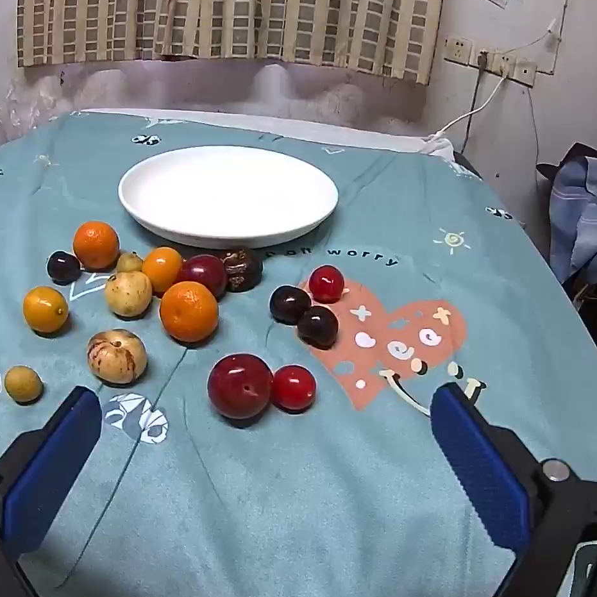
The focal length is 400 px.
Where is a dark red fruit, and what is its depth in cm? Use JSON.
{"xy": [240, 382], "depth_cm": 22.5}
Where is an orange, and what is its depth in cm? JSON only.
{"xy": [186, 306], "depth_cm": 27.5}
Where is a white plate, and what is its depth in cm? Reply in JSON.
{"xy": [204, 197], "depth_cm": 47.5}
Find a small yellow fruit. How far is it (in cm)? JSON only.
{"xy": [22, 382], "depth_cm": 21.9}
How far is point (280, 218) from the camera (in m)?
0.446
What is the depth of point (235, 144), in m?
0.644
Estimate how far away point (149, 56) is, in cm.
103.0
